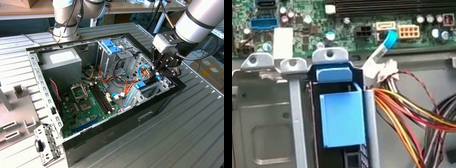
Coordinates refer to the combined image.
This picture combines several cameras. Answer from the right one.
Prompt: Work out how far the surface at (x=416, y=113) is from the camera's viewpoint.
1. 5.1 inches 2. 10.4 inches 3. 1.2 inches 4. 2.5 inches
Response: 2.

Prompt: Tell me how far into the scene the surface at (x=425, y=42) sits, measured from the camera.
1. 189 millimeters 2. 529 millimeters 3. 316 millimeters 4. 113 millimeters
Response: 3.

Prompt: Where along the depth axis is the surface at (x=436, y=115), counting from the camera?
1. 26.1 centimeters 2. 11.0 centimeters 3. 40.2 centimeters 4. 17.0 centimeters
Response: 1.

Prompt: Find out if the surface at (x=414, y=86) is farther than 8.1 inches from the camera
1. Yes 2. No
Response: 1.

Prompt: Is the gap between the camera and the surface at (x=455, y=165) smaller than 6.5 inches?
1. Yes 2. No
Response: 2.

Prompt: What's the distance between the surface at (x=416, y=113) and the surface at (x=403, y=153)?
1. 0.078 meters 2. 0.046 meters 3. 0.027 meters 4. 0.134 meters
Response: 1.

